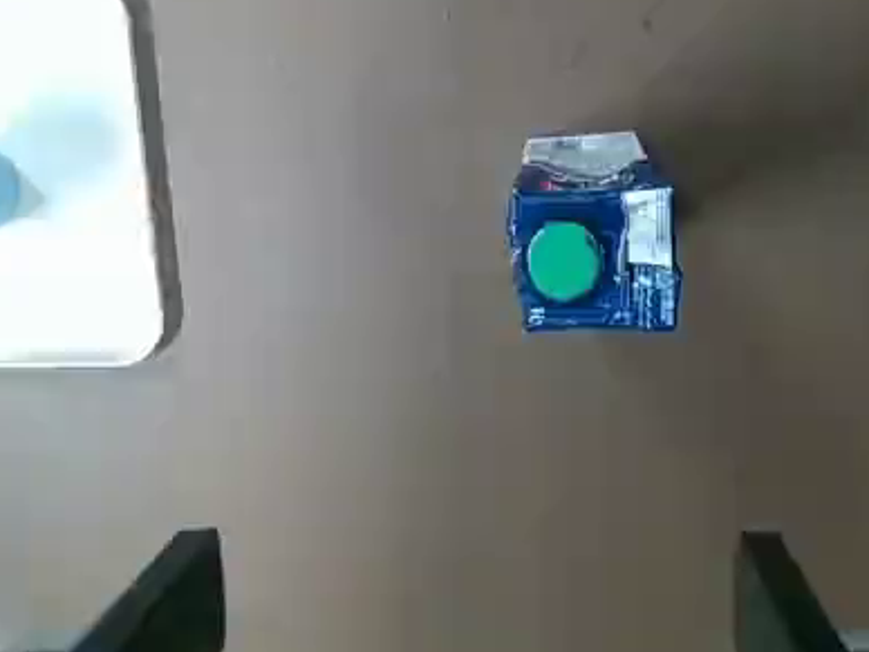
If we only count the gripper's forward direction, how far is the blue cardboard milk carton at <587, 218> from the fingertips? Around 23.7 cm forward.
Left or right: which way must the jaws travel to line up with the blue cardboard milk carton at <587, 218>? Looks like right.
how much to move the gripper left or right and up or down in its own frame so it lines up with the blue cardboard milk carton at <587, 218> Shift 3.2 cm right and 3.7 cm up.
